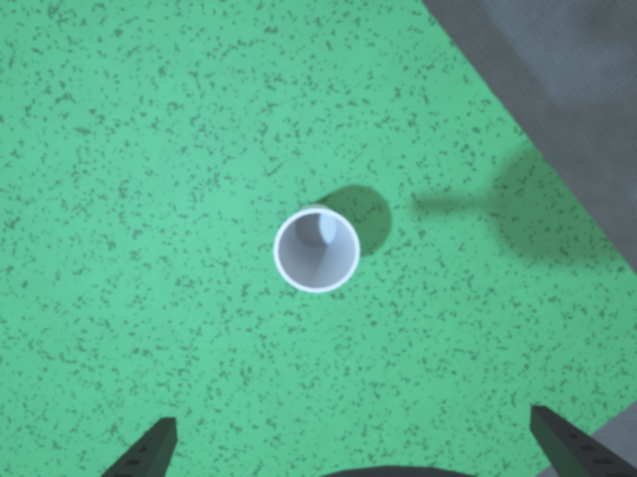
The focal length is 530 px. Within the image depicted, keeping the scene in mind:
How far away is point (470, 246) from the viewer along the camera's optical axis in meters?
0.519

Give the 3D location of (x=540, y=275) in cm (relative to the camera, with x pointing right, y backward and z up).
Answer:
(21.9, -52.5, -3.7)

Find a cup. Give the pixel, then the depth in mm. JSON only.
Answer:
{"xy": [317, 249], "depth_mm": 508}

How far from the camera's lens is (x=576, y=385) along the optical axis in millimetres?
547

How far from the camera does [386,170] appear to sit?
505 millimetres

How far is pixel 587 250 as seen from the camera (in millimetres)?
521

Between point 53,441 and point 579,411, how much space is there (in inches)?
21.51

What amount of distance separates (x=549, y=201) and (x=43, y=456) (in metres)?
0.574

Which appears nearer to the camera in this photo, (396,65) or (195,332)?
(396,65)

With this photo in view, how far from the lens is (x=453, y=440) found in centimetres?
55.7

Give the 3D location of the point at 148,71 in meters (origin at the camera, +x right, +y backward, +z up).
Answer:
(-0.155, -0.485, 0.153)

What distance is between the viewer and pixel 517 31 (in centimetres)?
117.8

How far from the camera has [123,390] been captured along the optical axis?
54.2 centimetres

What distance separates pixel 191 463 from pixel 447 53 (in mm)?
482

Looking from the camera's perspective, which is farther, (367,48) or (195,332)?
(195,332)

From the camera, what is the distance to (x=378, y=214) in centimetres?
51.2

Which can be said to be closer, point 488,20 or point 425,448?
point 425,448

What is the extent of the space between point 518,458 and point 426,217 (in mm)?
279
